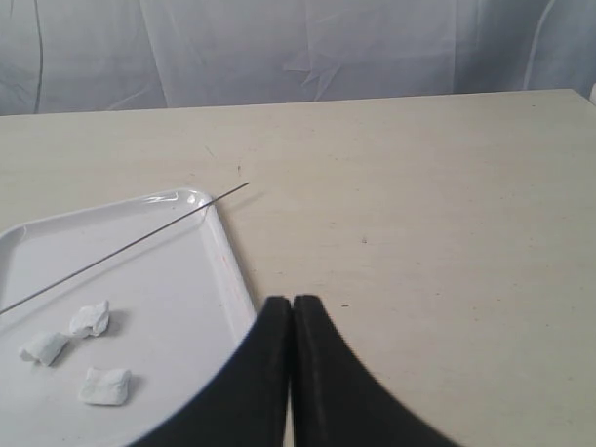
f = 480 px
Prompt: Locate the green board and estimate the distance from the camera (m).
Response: I don't see the green board anywhere in the frame.

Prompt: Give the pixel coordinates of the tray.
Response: (223, 253)

